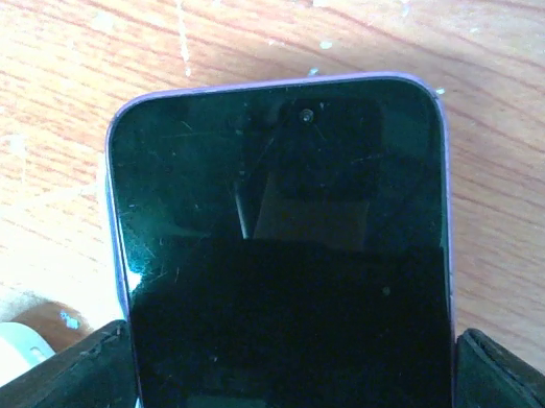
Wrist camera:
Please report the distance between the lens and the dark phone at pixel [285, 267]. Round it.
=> Estimated at 3 in.
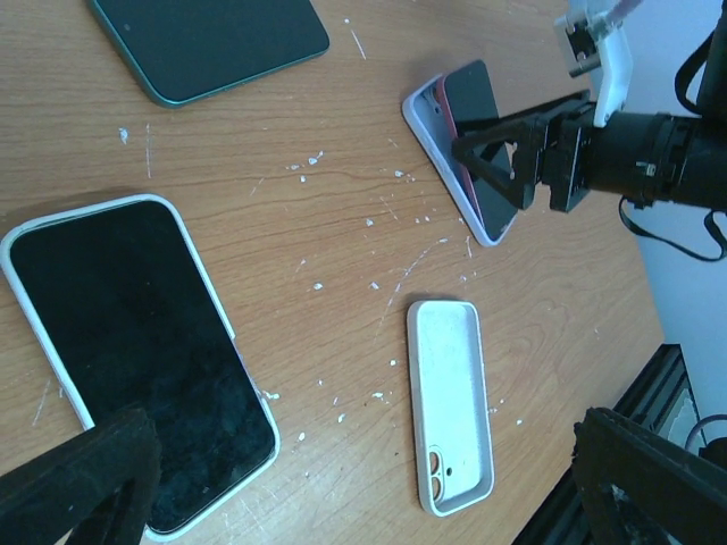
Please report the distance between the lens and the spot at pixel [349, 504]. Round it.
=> Estimated at 11 in.
